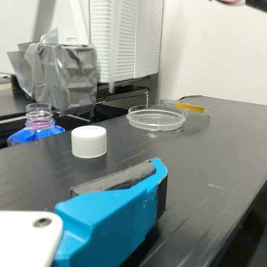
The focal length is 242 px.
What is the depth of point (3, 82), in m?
0.784
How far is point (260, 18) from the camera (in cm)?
62.7
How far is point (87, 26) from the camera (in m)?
0.480
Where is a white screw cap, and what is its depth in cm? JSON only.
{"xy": [89, 142], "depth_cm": 26.0}
